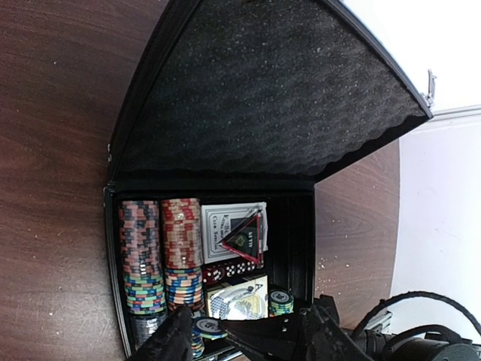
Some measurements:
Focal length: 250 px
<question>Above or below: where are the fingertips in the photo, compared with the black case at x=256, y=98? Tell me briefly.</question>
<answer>The fingertips appear below the black case at x=256, y=98 in the photo.</answer>
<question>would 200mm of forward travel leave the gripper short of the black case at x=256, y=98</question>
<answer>Nope.</answer>
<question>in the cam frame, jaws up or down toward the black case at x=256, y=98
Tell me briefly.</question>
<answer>It has to go up to point at the black case at x=256, y=98.</answer>
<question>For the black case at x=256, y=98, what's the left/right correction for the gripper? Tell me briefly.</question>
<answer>That's 4mm right.</answer>
